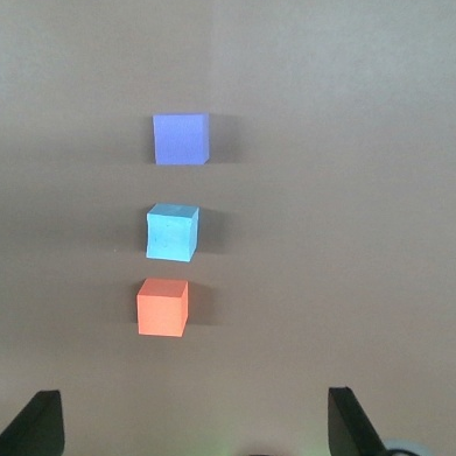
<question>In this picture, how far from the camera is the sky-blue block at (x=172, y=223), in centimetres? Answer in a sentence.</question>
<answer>In camera coordinates, the sky-blue block at (x=172, y=223) has a depth of 58.2 centimetres.</answer>
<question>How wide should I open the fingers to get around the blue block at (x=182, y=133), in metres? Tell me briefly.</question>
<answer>Measured across, the blue block at (x=182, y=133) comes to 0.065 metres.</answer>
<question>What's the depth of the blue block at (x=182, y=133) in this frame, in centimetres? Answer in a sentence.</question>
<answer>Looking through the camera, the blue block at (x=182, y=133) is about 54.1 centimetres away.</answer>
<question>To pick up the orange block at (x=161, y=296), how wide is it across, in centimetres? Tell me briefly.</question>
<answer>The orange block at (x=161, y=296) measures 6.7 centimetres across.</answer>
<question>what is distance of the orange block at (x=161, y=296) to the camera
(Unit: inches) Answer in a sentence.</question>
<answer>The estimated depth of the orange block at (x=161, y=296) from the camera is 24.2 inches.</answer>
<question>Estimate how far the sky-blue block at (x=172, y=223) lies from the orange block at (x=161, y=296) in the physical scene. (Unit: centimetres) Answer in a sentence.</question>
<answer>A straight line from the orange block at (x=161, y=296) to the sky-blue block at (x=172, y=223) would be 10.7 centimetres long.</answer>
